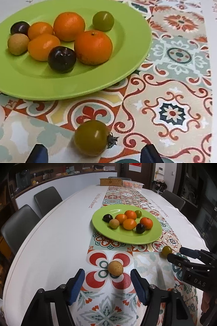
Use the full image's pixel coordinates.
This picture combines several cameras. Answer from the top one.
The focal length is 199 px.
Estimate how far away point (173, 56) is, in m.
0.224
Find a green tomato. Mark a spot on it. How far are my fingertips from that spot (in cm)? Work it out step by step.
Where the fingertips would meet: at (96, 148), depth: about 12.9 cm
Green tomato: at (92, 137), depth: about 14.0 cm
Ahead = object depth - fingertip depth = 14.0 - 12.9 = 1.1 cm
Right of the fingertips: about -0.3 cm
Down from the fingertips: about -0.5 cm
Distance = sqrt(ahead^2 + right^2 + down^2) = sqrt(1.1^2 + (-0.3)^2 + (-0.5)^2) = 1.2 cm
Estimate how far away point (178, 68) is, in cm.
21.3
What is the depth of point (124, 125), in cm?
17.0
